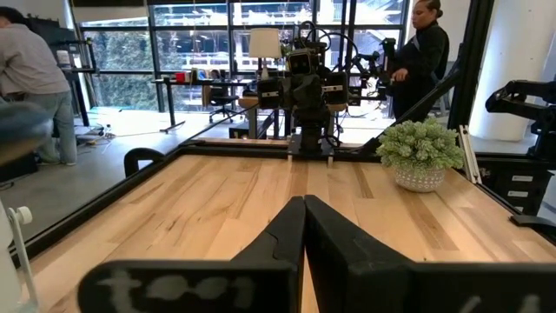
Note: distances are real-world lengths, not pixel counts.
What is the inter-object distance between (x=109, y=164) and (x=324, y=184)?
3123 millimetres

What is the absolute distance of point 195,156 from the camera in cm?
78.9

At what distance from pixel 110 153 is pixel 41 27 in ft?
5.495

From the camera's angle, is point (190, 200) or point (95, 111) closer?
point (190, 200)

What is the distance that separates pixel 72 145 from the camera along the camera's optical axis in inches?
114.12

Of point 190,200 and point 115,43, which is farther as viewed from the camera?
point 115,43

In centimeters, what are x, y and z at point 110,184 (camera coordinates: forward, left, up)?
(256.5, 155.0, -23.2)

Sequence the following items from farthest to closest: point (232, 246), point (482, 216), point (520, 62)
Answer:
point (520, 62) → point (482, 216) → point (232, 246)

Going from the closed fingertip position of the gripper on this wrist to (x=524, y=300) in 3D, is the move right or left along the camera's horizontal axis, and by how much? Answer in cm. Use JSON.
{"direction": "right", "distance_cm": 2.3}

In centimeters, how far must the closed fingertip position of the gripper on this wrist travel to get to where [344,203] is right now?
43.9

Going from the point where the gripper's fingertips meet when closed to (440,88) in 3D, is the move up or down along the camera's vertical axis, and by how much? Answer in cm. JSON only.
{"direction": "up", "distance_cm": 19.3}

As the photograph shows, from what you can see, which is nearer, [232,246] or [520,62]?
[232,246]

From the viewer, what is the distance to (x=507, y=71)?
9.037 ft

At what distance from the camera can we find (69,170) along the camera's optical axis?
288.3 centimetres

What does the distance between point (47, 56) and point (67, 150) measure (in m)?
0.954

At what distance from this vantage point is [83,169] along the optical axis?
2.935 m

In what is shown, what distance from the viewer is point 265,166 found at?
71.6cm

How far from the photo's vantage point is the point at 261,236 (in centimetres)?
7.3

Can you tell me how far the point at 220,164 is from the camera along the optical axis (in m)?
0.721

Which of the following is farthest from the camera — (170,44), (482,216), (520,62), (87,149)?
(170,44)

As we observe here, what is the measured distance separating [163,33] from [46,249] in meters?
4.138

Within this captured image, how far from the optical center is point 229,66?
12.704 feet

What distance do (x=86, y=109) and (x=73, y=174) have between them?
1778mm

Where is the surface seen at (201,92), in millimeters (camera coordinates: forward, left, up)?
(3591, 992, 854)

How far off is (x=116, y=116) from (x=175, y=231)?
4.517m

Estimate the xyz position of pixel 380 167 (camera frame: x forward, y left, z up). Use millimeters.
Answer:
(712, -255, -20)

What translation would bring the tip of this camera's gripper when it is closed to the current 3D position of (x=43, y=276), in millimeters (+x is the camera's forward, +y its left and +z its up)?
(233, 301, -125)
